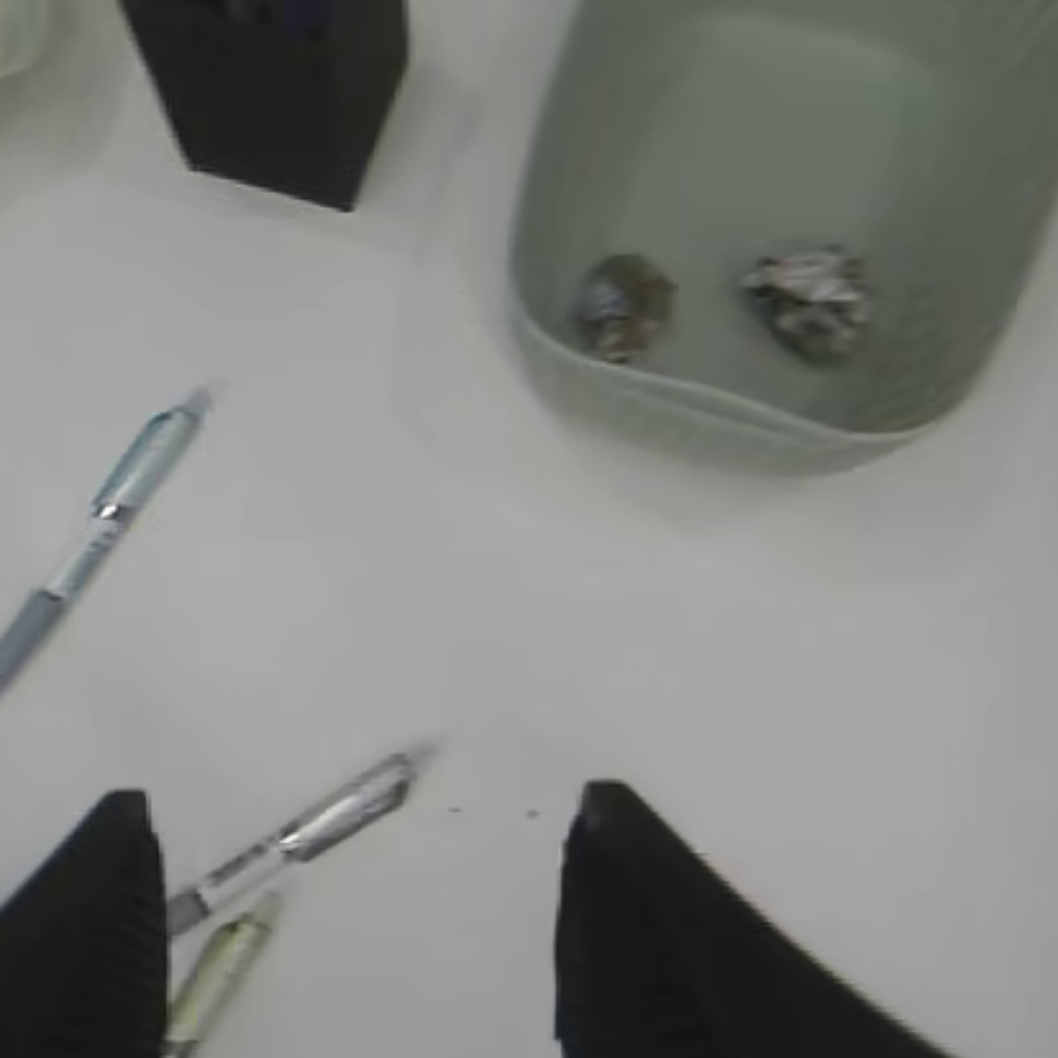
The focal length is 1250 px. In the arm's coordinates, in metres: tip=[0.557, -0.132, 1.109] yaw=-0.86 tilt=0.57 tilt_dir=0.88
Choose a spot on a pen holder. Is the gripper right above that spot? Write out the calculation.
Pen holder: at (277, 83)
Spot straight below the gripper: (440, 754)
Gap right in the picture ≈ -0.048 m
Gap up in the picture ≈ 0.222 m
Picture right, in the arm's axes = (cos(yaw), sin(yaw)) = (cos(-0.86), sin(-0.86)) = (0.652, -0.758)
Picture up, in the arm's axes = (-sin(yaw), cos(yaw)) = (0.758, 0.652)
Move = gap right × picture right + gap up × picture up = -0.048 × (0.652, -0.758) + 0.222 × (0.758, 0.652) = (0.137, 0.181) m
New position = tip + move = (0.557, -0.132) + (0.137, 0.181) = (0.694, 0.049) m
Distance to move = √(0.137² + 0.181²) = 0.227 m
Lined up (within 0.02 m)? 0.227 ≥ 0.02, so no
